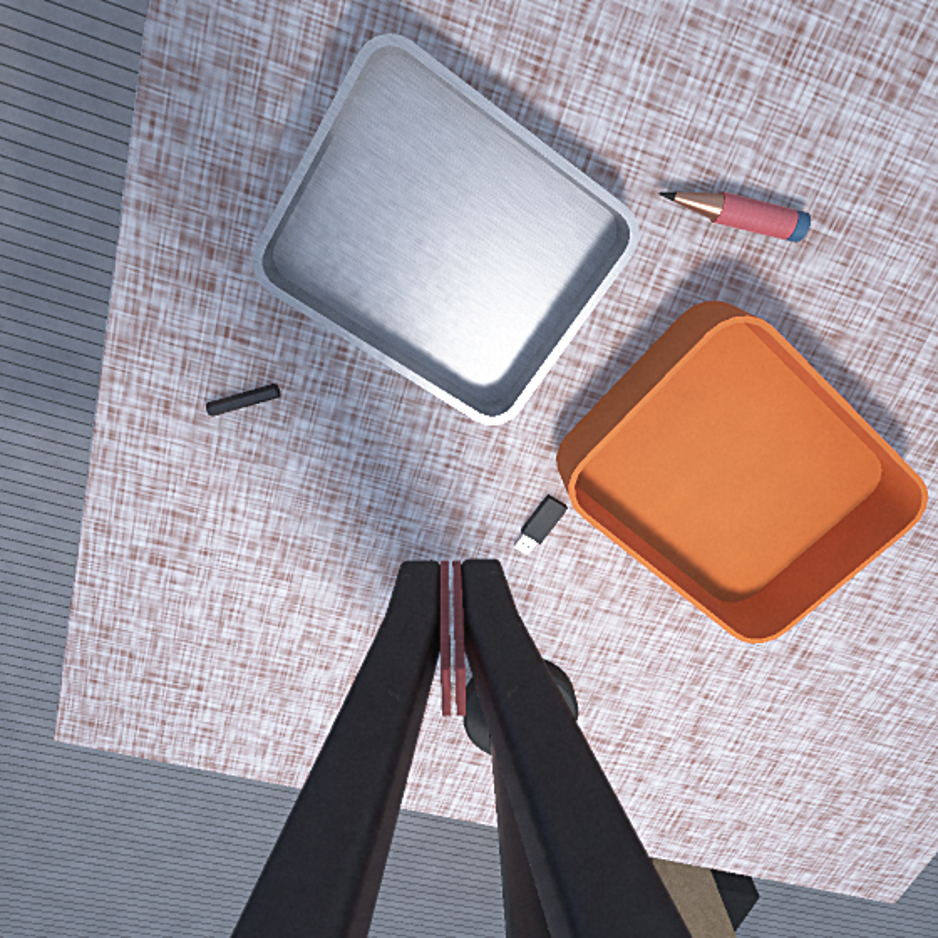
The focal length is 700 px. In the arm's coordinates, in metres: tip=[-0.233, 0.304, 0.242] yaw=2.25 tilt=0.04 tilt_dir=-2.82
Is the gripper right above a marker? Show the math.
Marker: at (746, 213)
Going straight down, the gripper lands at: (438, 302)
Gap right in the image ≈ 0.176 m
Gap up in the image ≈ 0.049 m
Image right, in the arm's axes = (cos(yaw), sin(yaw)) = (cos(2.25), sin(2.25)) = (-0.628, 0.778)
Image up, in the arm's axes = (-sin(yaw), cos(yaw)) = (-0.778, -0.628)
Move = gap right * image right + gap up * image up = 0.176 * (-0.628, 0.778) + 0.049 * (-0.778, -0.628) = (-0.149, 0.106) m
Target = tip + move = (-0.233, 0.304) + (-0.149, 0.106) = (-0.382, 0.410) m
Length of the move = sqrt((-0.149)^2 + 0.106^2) = 0.183 m
Lined up (within 0.02 m)? 0.183 >= 0.02, so no
